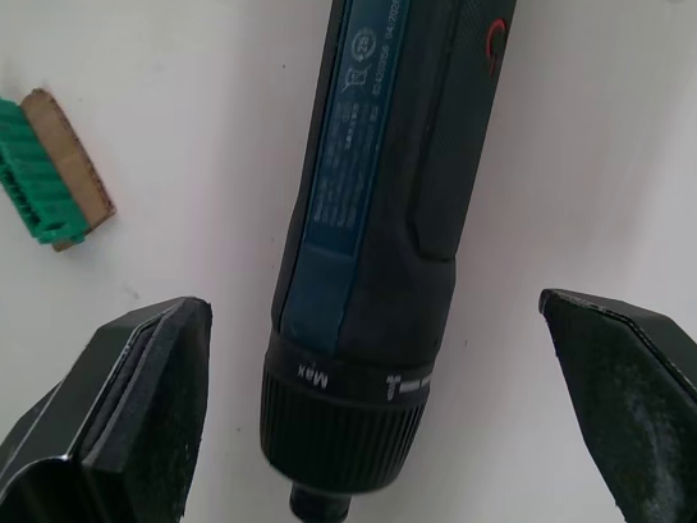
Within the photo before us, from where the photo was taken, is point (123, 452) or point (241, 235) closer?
point (123, 452)

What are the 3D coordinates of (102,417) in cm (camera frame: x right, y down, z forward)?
(-3.0, 1.9, 6.0)

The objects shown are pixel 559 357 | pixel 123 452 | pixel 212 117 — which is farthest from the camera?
pixel 212 117

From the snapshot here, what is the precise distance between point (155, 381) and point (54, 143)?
120mm

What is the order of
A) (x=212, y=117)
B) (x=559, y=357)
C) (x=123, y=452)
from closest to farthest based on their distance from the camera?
(x=123, y=452) < (x=559, y=357) < (x=212, y=117)

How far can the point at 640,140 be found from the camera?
11.1cm

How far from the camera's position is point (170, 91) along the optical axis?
0.477 feet

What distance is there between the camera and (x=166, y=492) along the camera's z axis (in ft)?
0.223

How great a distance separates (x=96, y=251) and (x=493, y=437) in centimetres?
13.0

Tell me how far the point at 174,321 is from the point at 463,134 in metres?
0.063

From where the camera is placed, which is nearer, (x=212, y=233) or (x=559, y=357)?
(x=559, y=357)

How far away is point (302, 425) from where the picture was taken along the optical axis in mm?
106

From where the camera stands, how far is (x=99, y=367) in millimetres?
66

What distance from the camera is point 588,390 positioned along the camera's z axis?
8.5cm

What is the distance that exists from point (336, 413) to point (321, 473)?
0.016m

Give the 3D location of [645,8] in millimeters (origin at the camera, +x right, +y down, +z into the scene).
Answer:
(65, -55, 110)

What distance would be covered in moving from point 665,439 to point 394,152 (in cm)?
6.2

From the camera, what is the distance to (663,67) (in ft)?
0.360

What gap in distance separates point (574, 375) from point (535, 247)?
0.034 meters

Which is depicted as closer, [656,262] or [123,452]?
[123,452]

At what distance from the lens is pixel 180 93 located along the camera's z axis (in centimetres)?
14.4

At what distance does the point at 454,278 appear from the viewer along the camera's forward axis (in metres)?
0.107

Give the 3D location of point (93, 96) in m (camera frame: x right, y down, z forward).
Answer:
(-0.079, -0.051, 0.154)
